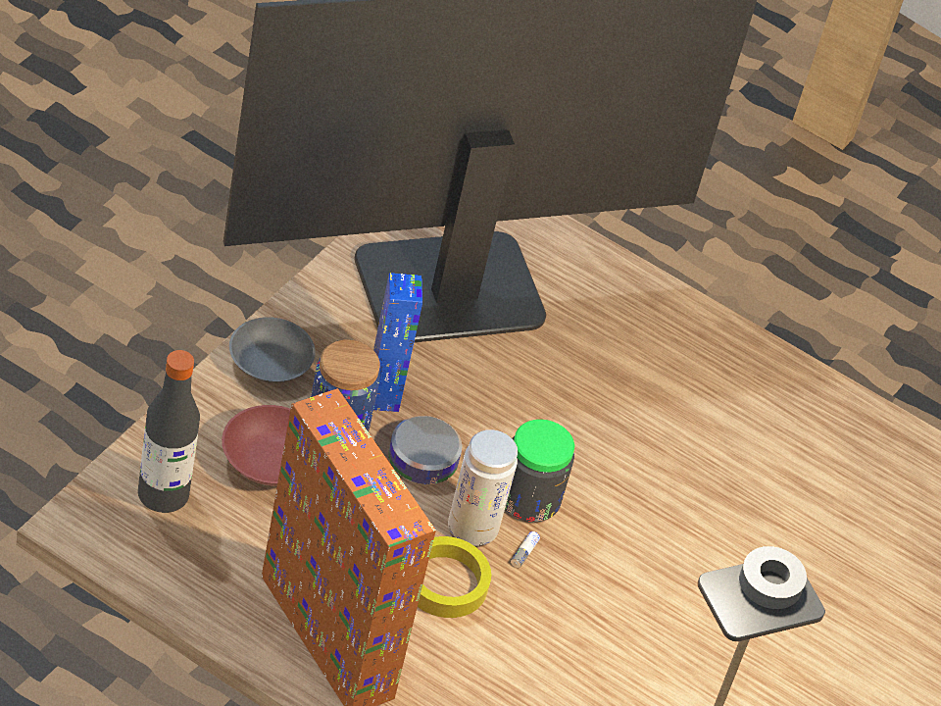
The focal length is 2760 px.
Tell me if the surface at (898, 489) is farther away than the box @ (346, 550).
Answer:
yes
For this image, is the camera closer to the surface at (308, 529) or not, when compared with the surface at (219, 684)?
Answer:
yes
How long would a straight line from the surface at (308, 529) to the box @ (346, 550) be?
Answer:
The 3D distance between the surface at (308, 529) and the box @ (346, 550) comes to 9 cm.
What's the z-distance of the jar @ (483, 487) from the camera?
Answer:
Measured from the camera, the jar @ (483, 487) is 315 cm away.
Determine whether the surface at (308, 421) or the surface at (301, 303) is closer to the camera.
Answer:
Between the surface at (308, 421) and the surface at (301, 303), the lens is nearest to the surface at (308, 421).
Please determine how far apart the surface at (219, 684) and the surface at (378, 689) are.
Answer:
The straight-line distance between the surface at (219, 684) and the surface at (378, 689) is 110 cm.
